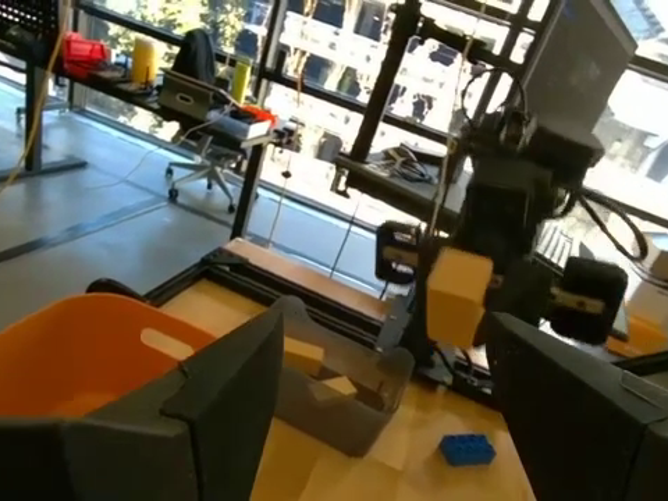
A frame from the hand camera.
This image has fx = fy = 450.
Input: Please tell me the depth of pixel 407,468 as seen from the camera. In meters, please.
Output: It's 0.532 meters away.
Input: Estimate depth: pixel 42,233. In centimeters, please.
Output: Somewhere near 230.8 centimeters.
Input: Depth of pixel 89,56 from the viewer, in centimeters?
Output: Approximately 221.3 centimeters.
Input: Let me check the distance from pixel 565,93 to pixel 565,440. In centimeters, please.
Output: About 109.6 centimeters.
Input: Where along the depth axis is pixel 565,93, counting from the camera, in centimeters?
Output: 98.4 centimeters, roughly.
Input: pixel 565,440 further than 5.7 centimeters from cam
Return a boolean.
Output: true
